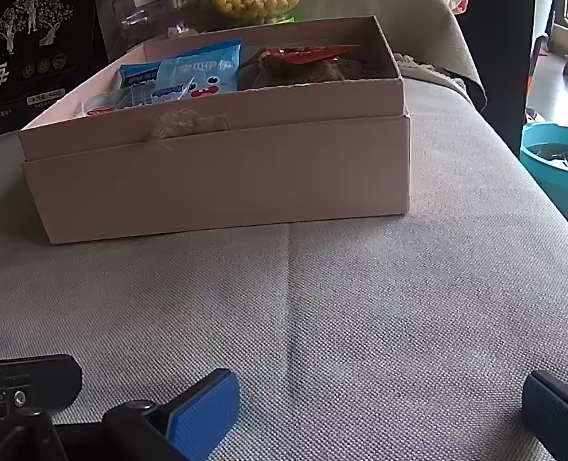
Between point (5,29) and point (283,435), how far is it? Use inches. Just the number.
20.7
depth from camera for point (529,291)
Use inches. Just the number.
7.2
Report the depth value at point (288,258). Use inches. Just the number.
8.8
